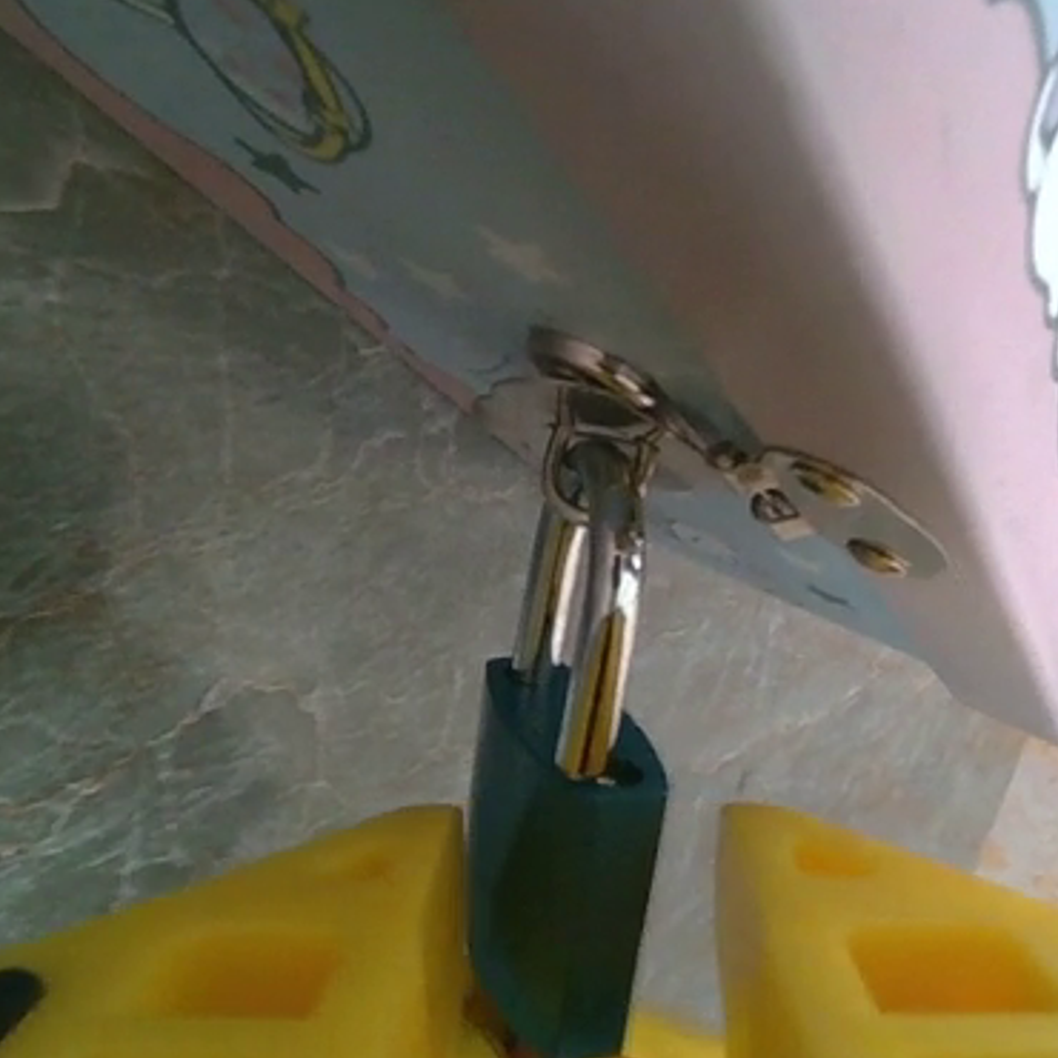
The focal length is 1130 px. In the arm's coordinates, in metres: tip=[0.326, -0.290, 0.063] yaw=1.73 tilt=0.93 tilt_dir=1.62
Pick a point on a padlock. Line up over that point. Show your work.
Padlock: at (570, 873)
Where the gripper would land: (214, 630)
Offset right in the image ≈ -0.007 m, ignoring height (the point only appears right of the landing spot because of the viewpoint)
Offset up in the image ≈ 0.008 m, ignoring height (the point only appears below the landing spot because of the viewpoint)
Image right, in the arm's axes = (cos(yaw), sin(yaw)) = (cos(1.73), sin(1.73)) = (-0.159, 0.987)
Image up, in the arm's axes = (-sin(yaw), cos(yaw)) = (-0.987, -0.159)
Move = offset right * image right + offset up * image up = -0.007 * (-0.159, 0.987) + 0.008 * (-0.987, -0.159) = (-0.007, -0.008) m
Goal = tip + move = (0.326, -0.290) + (-0.007, -0.008) = (0.319, -0.298) m
Length of the move = sqrt((-0.007)^2 + (-0.008)^2) = 0.011 m
Lined up before the move (within 0.02 m)? 0.011 < 0.02, so yes
